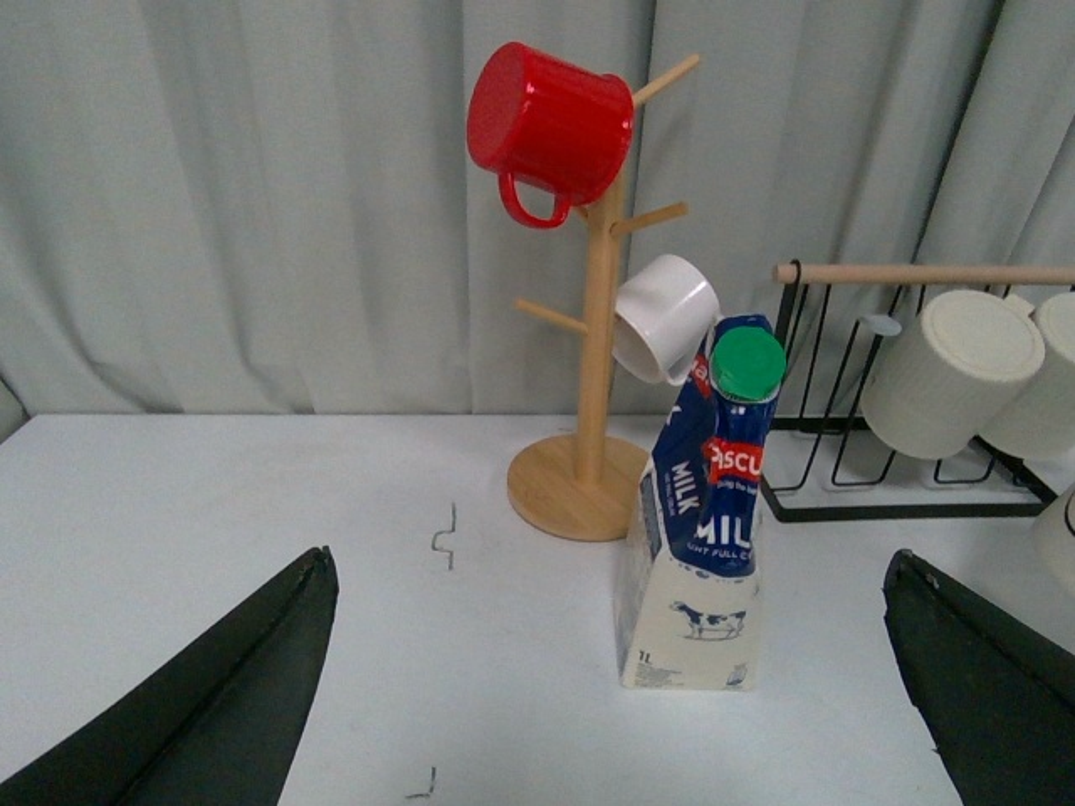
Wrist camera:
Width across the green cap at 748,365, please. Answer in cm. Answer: 3.0 centimetres
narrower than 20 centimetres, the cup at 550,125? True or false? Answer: True
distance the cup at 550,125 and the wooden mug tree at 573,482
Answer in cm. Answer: 26.8 centimetres
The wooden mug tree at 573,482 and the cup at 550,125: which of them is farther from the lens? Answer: The wooden mug tree
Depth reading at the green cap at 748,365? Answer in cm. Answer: 27.5 centimetres
